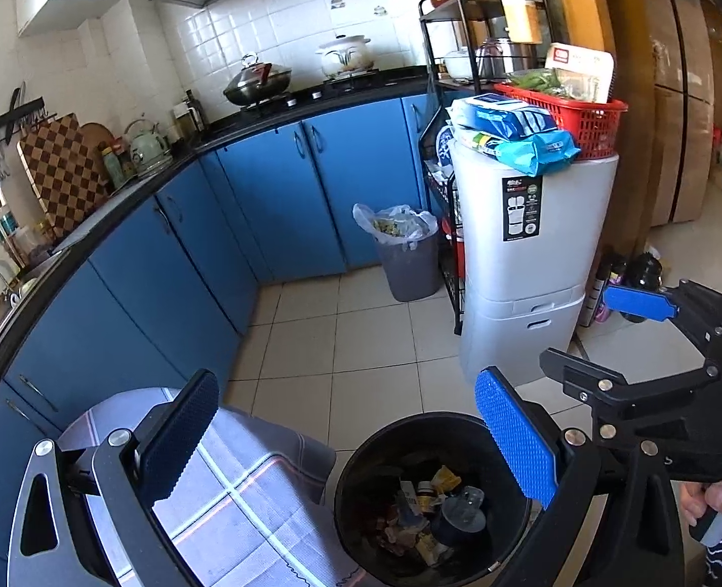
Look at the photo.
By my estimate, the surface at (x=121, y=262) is 0.659 meters from the camera.
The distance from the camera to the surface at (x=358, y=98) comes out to 0.973 meters.
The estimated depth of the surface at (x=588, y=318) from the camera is 0.888 meters.
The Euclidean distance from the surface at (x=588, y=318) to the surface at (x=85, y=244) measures 1.531 meters.
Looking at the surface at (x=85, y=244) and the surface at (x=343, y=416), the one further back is the surface at (x=343, y=416).
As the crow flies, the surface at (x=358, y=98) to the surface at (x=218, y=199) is 0.716 meters.
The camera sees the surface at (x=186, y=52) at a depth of 1.133 meters.
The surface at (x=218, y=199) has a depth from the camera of 1.205 meters.
